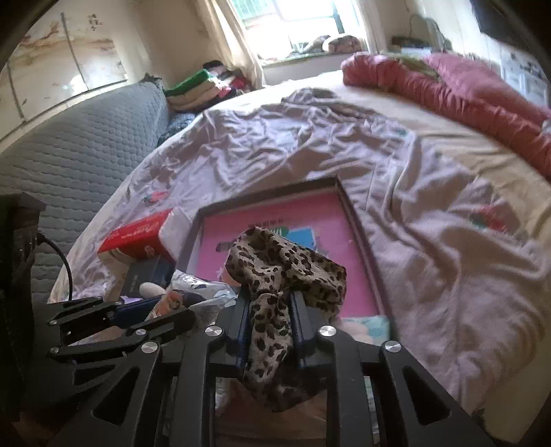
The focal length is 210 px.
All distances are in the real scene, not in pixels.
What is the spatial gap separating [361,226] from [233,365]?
0.193m

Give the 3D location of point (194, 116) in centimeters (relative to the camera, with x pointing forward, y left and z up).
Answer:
(147.7, 63.5, 98.2)

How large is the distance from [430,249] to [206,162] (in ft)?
1.811

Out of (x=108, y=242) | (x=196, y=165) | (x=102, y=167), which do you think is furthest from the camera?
(x=102, y=167)

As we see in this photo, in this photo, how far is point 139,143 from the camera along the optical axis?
1.049 meters

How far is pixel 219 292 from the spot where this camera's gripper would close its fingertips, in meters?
0.053

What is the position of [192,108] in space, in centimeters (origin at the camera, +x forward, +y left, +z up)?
(155.5, 70.6, 112.9)

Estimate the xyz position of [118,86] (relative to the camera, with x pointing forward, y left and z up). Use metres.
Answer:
(1.079, 1.274, 1.238)

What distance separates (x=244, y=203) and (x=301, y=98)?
22.61 inches

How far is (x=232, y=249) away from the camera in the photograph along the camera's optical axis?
124 mm

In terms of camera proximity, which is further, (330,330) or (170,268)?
(170,268)

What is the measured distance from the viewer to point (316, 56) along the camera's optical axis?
2.021 meters

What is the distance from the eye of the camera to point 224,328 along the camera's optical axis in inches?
3.27

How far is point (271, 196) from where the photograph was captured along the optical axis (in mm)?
320

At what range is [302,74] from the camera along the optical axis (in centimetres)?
221.1

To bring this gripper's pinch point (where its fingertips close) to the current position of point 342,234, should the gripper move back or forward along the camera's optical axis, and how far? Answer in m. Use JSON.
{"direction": "forward", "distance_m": 0.121}

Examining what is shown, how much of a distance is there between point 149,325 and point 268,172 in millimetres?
319

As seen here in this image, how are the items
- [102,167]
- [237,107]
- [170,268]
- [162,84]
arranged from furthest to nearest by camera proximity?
[162,84] > [237,107] > [102,167] > [170,268]

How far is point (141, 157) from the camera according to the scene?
1.047 meters

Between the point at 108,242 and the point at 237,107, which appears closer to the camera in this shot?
the point at 108,242

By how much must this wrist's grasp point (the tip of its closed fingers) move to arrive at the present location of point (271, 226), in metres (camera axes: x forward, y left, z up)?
(0.166, 0.001, 0.048)

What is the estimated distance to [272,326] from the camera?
96 millimetres

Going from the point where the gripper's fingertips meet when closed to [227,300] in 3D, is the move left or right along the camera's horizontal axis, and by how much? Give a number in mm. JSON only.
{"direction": "left", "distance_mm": 35}

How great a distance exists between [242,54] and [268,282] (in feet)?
9.138

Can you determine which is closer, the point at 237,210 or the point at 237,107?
the point at 237,210

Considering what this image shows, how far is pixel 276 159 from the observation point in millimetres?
431

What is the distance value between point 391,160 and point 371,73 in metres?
0.747
